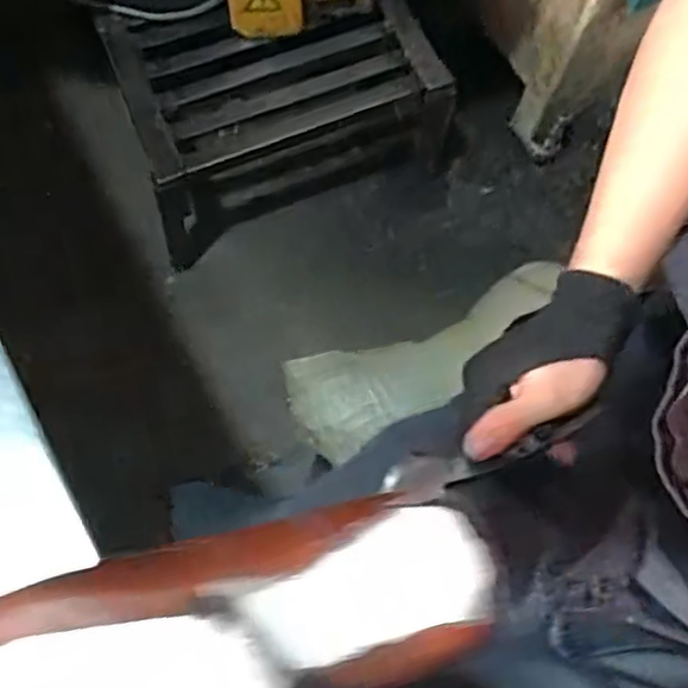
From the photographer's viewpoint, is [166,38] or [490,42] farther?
[490,42]

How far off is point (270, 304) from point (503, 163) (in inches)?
18.82

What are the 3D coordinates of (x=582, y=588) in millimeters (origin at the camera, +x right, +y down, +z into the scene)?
(154, 161, 495)

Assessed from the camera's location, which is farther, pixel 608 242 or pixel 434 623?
pixel 608 242

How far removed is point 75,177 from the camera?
1.27 m

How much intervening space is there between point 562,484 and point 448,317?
37.35 inches

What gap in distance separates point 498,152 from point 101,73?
684mm

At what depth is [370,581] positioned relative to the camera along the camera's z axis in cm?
30.3

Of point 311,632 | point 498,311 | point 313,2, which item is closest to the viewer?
point 311,632

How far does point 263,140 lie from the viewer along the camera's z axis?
1.10 metres

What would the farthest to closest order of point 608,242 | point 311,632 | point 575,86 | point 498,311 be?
point 575,86, point 498,311, point 608,242, point 311,632

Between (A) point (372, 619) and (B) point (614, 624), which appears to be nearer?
(A) point (372, 619)

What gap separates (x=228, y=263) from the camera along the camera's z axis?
133.1 centimetres

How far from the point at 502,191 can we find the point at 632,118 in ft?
3.00

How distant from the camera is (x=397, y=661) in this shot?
0.973ft

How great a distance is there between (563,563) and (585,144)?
104.3 centimetres

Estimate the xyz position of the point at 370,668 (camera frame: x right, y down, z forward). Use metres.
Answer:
(0.010, 0.130, 0.294)

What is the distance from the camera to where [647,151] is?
18.62 inches

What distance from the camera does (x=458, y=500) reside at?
0.47 metres

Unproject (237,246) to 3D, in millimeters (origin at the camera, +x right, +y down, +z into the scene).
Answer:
(-193, -169, 1331)

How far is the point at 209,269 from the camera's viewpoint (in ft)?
4.34

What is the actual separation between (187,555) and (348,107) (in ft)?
3.06

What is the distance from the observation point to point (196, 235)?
129.2 centimetres
